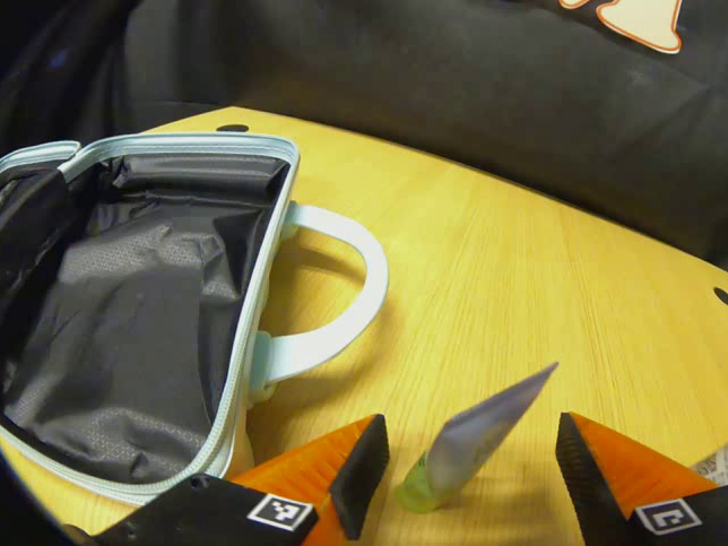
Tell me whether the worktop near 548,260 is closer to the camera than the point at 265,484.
no

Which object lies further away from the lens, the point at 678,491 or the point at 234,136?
the point at 234,136

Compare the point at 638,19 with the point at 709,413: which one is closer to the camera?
the point at 709,413

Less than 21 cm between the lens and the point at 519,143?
no

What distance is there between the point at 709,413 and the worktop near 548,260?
23.8 cm

